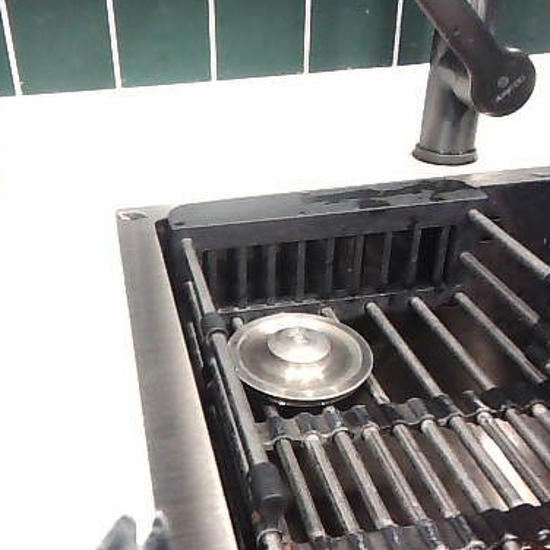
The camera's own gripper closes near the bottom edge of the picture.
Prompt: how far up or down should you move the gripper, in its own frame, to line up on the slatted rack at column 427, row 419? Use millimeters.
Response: Down 163 millimeters.

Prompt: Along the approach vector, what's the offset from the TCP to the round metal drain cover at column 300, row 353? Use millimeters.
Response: 253 millimeters.

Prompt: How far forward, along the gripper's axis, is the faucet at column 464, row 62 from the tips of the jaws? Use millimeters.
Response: 372 millimeters.

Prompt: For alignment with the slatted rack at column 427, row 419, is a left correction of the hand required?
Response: No.

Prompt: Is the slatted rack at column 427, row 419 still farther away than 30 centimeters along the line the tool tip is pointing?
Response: No.

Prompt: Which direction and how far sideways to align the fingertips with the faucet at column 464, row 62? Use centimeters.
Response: Right 16.9 centimeters.

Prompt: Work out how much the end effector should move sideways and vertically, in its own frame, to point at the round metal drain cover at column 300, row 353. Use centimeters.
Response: Right 6.2 centimeters / down 14.8 centimeters.

